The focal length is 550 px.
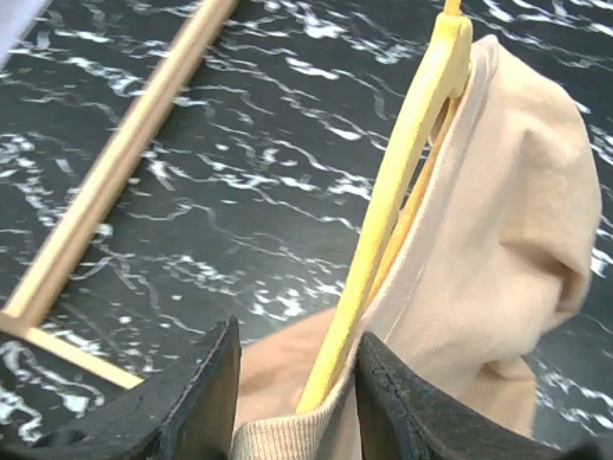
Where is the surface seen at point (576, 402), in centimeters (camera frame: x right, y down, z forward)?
(22.8, 14.6, 45.0)

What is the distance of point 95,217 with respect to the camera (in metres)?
0.495

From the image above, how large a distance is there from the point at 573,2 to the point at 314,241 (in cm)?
39.9

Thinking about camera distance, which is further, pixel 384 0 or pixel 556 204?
pixel 384 0

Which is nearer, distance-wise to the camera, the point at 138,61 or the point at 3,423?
the point at 3,423

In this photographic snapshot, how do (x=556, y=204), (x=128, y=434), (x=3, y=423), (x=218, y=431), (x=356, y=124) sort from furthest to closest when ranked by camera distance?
(x=356, y=124), (x=3, y=423), (x=556, y=204), (x=218, y=431), (x=128, y=434)

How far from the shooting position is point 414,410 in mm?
86

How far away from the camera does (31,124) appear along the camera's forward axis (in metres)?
0.551

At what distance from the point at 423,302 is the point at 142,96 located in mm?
402

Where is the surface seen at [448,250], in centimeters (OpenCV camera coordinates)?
(5.2, 0.8, 19.9)

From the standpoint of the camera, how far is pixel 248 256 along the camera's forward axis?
0.498 m

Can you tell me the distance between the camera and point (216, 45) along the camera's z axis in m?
0.587

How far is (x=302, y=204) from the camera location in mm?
518

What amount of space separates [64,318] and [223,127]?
235mm

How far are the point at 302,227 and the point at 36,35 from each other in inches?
14.19

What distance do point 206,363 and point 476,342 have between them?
0.458 ft

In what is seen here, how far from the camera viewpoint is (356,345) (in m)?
0.128

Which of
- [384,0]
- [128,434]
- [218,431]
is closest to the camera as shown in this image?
[128,434]

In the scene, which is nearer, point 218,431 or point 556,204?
point 218,431

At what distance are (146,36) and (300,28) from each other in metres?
0.164

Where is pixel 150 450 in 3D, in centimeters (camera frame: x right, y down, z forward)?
(-2.0, 2.8, 6.8)

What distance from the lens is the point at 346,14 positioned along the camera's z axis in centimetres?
60.3

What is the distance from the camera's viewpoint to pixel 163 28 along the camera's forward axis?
0.596m
